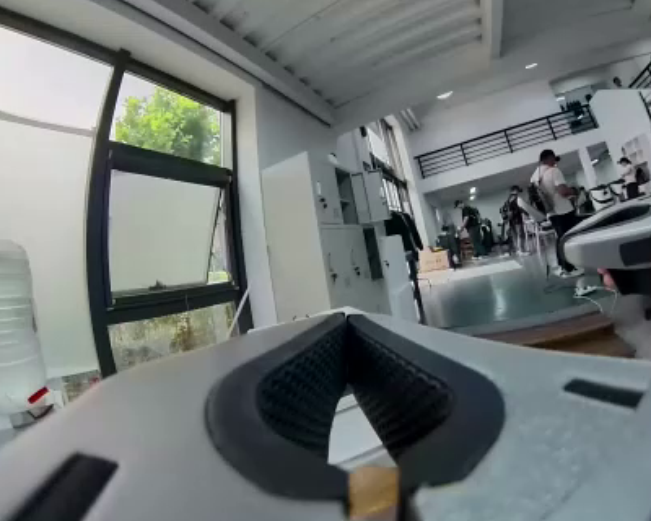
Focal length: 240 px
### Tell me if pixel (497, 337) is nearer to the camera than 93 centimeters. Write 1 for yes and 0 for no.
0

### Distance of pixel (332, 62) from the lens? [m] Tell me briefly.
Pixel (332, 62) appears at a camera distance of 1.732 meters.

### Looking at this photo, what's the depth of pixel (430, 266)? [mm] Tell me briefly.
The estimated depth of pixel (430, 266) from the camera is 5497 millimeters.

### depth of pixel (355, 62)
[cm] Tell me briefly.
Seen from the camera, pixel (355, 62) lies at a depth of 175.6 centimeters.

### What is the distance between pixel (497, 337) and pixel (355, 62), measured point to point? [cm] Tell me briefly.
The distance from pixel (497, 337) to pixel (355, 62) is 281.9 centimeters.

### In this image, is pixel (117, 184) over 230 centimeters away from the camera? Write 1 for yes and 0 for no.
0

